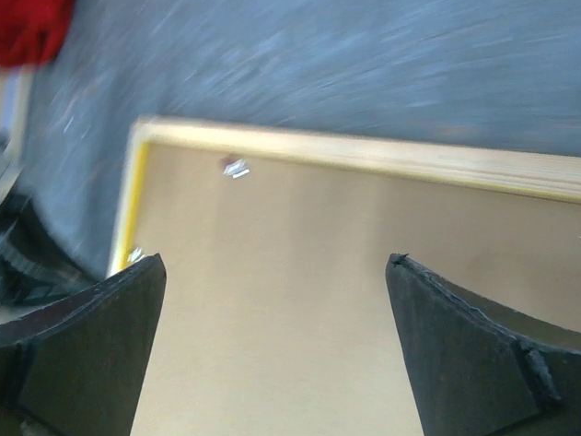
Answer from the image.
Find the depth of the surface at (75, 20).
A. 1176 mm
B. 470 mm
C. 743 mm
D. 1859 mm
B
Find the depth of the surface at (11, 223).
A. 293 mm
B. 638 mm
A
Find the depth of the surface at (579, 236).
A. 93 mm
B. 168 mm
B
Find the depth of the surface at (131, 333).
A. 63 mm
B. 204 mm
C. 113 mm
C
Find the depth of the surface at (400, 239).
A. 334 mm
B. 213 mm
B
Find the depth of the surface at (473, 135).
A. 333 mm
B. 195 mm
B
